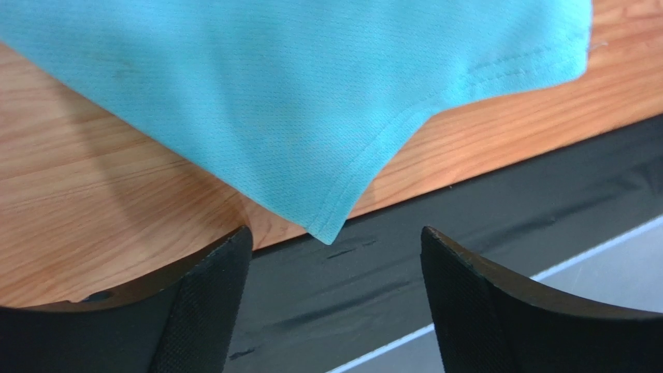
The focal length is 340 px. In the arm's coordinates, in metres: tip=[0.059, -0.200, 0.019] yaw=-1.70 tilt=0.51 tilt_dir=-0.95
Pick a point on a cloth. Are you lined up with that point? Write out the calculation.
Cloth: pixel (284, 88)
Where the gripper would land: (326, 220)
Gap right in the image ≈ -0.015 m
Gap up in the image ≈ 0.061 m
Image right, in the arm's axes = (cos(yaw), sin(yaw)) = (cos(-1.70), sin(-1.70)) = (-0.129, -0.992)
Image up, in the arm's axes = (-sin(yaw), cos(yaw)) = (0.992, -0.129)
Move = gap right × image right + gap up × image up = -0.015 × (-0.129, -0.992) + 0.061 × (0.992, -0.129) = (0.062, 0.007) m
Goal = tip + move = (0.059, -0.200) + (0.062, 0.007) = (0.121, -0.193) m
Length of the move = √(0.062² + 0.007²) = 0.062 m
Lined up (within 0.02 m)? 0.062 ≥ 0.02, so no
